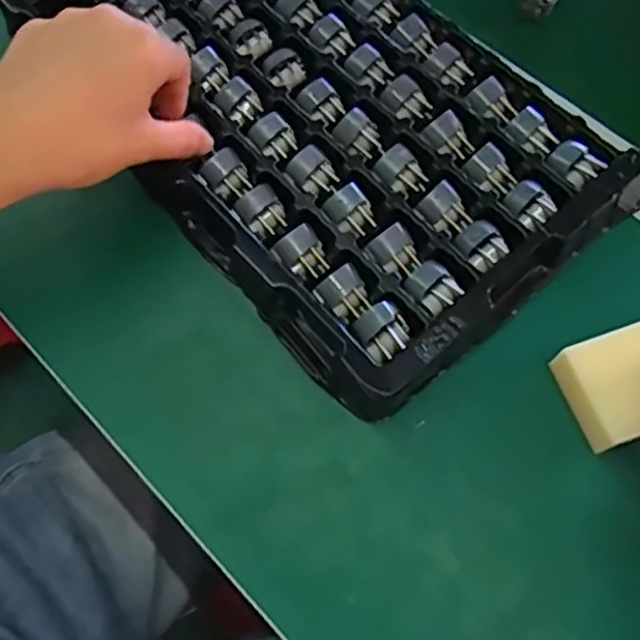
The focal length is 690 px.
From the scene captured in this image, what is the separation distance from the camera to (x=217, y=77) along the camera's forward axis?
41.1 centimetres

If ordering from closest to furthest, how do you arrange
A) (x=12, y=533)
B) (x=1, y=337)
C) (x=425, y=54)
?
(x=425, y=54)
(x=12, y=533)
(x=1, y=337)

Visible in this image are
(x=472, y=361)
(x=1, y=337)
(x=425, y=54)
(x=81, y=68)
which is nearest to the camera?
(x=81, y=68)

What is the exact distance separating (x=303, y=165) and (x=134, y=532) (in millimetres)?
305

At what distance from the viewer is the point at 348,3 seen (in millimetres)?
430

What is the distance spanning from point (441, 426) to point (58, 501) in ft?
0.947

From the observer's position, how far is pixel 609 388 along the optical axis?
0.343m

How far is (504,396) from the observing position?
0.365 meters

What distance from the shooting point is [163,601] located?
0.528m

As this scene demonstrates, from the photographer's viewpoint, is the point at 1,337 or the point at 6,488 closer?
the point at 6,488

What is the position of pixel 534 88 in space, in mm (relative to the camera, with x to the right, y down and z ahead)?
(127, -137, 404)

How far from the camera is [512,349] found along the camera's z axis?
0.374 m

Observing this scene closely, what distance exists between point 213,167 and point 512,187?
16.9 centimetres

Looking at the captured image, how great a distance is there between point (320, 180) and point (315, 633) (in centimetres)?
23.1

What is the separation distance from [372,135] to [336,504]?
0.674 ft

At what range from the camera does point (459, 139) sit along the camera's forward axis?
40.0 centimetres

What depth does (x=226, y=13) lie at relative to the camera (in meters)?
0.429

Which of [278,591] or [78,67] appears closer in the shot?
[78,67]

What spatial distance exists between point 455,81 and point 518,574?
27.2 centimetres

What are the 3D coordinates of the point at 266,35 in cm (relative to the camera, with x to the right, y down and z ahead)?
(-3.3, -17.7, 41.8)

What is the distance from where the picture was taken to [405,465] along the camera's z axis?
0.351 meters

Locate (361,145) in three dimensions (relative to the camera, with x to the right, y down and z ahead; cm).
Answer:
(2.4, -10.2, 39.6)

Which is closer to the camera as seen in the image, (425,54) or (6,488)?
(425,54)
